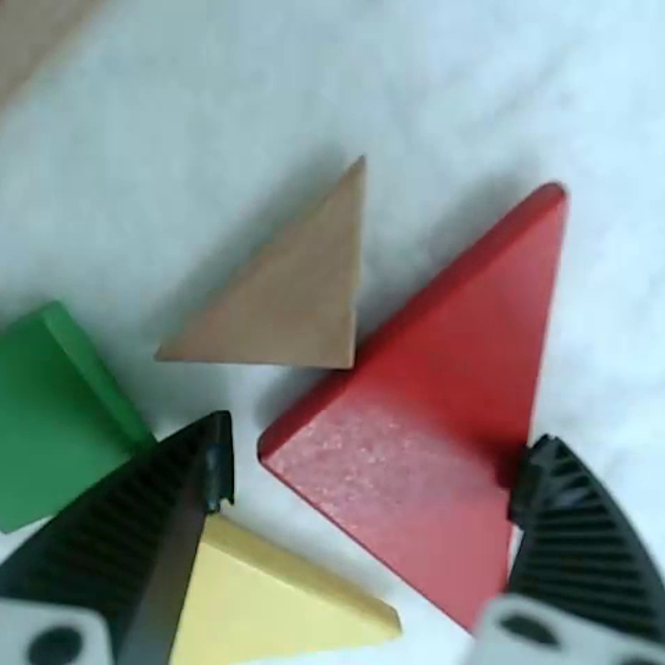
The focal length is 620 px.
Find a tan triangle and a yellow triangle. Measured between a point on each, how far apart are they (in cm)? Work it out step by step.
Tan triangle: pixel (286, 284), depth ≈ 9.9 cm
Yellow triangle: pixel (265, 603), depth ≈ 12.3 cm
Difference across the image ≈ 6.1 cm
Depth difference = 12.3 − 9.9 = 2.4 cm
Distance = √(difference across the image² + depth difference²) = √(6.1² + 2.4²) = 6.6 cm
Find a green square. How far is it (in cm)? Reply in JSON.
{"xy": [17, 417], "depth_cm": 10.8}
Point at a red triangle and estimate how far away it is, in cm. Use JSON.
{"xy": [431, 417], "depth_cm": 10.7}
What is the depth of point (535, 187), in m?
0.100
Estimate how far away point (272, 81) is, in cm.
9.4
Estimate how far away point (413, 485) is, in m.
0.112
